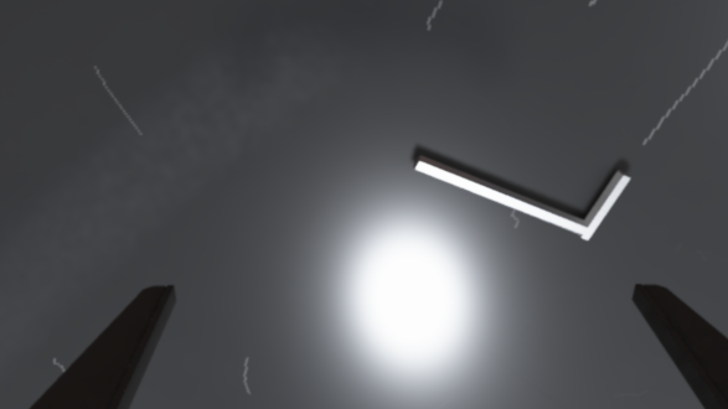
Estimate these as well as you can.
As the crow flies, point (x=402, y=307) to the hex key near (x=525, y=202) is 6.0 centimetres.
The straight-line distance between point (x=273, y=138) and point (x=393, y=357) is 9.9 centimetres.
The hex key near (x=525, y=202) has a depth from the camera of 20.6 centimetres.
